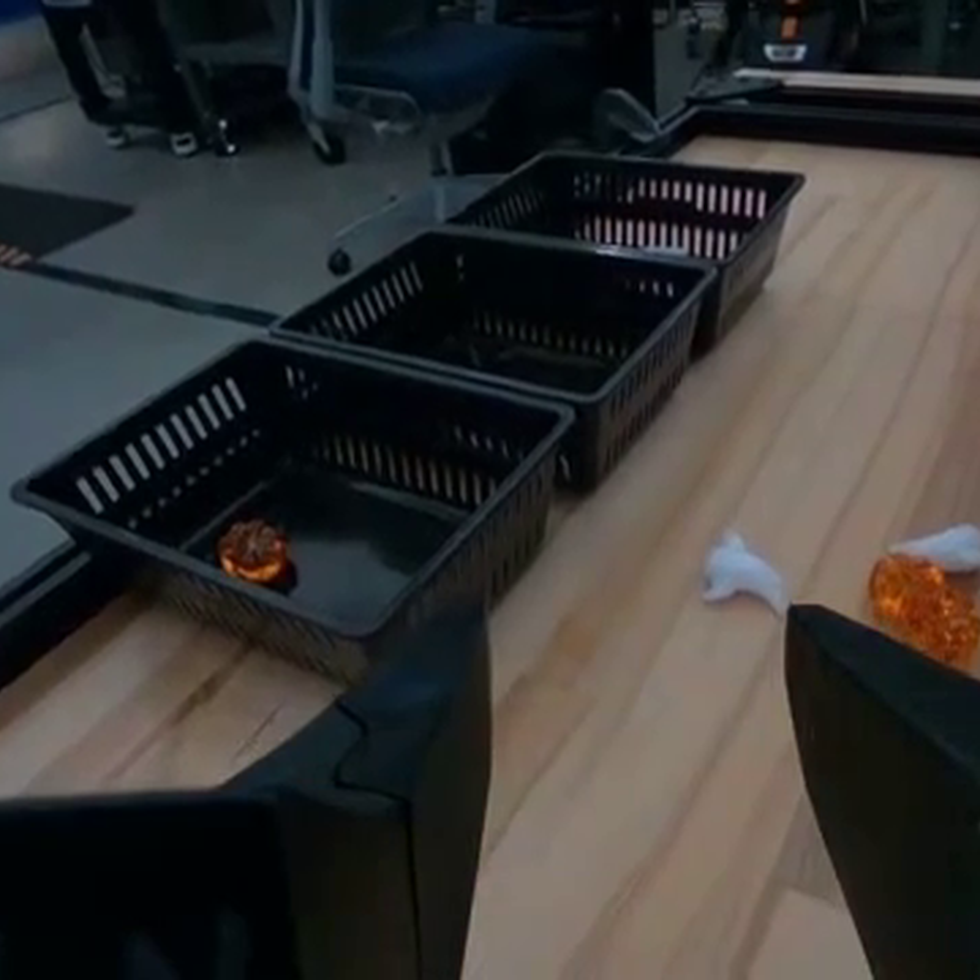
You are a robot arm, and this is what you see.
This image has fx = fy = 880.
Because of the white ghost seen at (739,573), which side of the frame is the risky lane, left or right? right
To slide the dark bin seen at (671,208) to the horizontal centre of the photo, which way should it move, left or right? left
